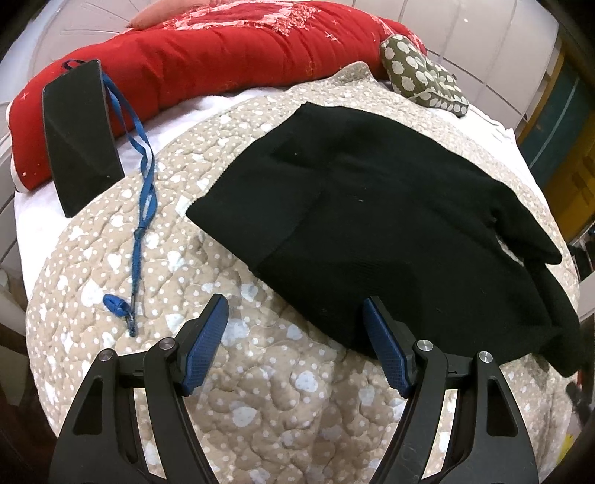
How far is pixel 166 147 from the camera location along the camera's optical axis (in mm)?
188

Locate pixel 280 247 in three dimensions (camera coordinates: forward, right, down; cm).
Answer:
(12.1, -0.7, 0.2)

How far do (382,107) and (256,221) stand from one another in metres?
0.397

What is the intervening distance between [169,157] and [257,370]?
7.60 inches

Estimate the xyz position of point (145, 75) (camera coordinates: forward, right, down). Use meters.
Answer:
(0.162, -0.166, -0.187)

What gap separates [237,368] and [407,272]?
12.1 centimetres

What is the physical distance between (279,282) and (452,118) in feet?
2.432

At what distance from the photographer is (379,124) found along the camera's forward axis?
219 mm

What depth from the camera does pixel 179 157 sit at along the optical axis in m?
0.183

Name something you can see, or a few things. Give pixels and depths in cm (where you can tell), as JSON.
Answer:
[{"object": "olive patterned cushion", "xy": [420, 78], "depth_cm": 39.9}, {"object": "blue lanyard", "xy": [143, 194], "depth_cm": 15.0}, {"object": "beige dotted quilt", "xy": [231, 372], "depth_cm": 10.5}, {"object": "black case", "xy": [80, 134]}, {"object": "red bolster", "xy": [223, 48]}]

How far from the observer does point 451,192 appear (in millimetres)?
188

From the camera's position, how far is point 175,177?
17.1 cm

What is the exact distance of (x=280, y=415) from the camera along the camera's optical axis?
0.096m

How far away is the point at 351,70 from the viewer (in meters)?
0.388

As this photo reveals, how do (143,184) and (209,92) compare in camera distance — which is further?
(209,92)

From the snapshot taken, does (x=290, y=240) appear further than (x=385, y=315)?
Yes

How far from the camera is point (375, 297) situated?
0.105 metres

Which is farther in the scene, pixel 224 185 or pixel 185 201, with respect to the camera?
pixel 185 201
